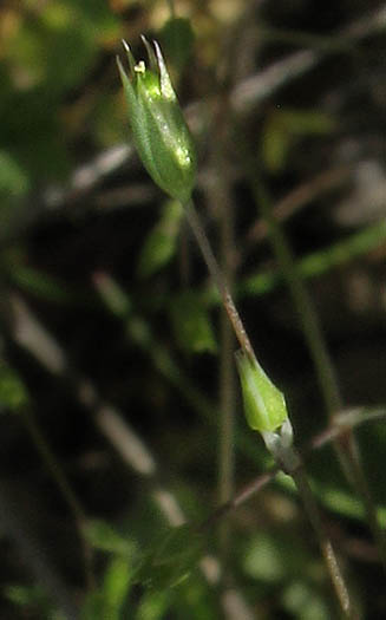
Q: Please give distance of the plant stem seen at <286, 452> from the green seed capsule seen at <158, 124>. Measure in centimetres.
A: 1.0 cm
